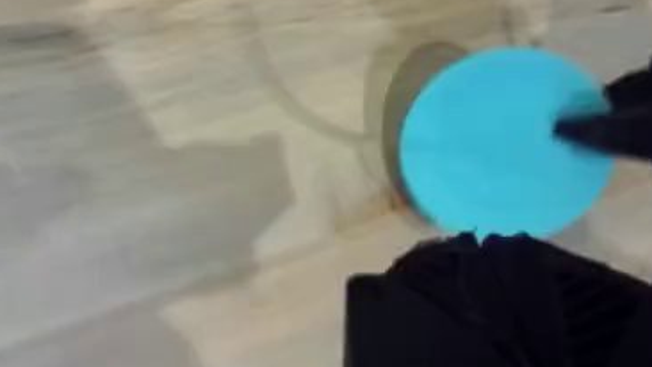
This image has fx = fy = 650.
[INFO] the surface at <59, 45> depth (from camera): 287 millimeters
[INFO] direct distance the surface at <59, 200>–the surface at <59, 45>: 69 millimeters
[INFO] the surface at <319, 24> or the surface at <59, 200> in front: the surface at <59, 200>
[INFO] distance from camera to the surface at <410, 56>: 379 millimeters
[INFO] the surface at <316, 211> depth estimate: 364 millimeters
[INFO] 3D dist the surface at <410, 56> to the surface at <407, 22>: 19 millimeters
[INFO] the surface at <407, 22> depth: 374 millimeters
